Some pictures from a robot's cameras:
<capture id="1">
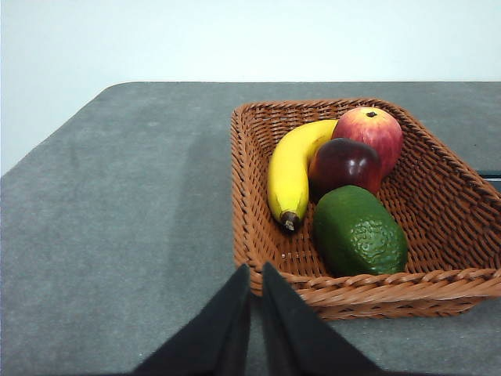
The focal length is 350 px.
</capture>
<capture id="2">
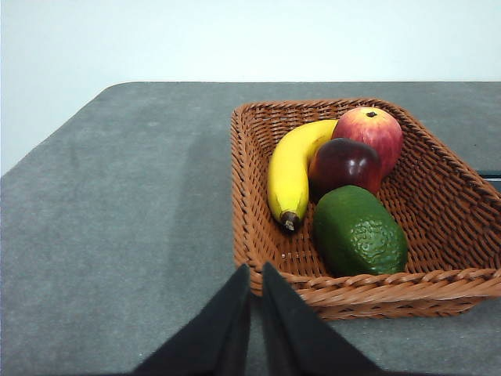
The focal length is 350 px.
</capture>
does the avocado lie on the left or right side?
Right.
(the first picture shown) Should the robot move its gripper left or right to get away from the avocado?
Left.
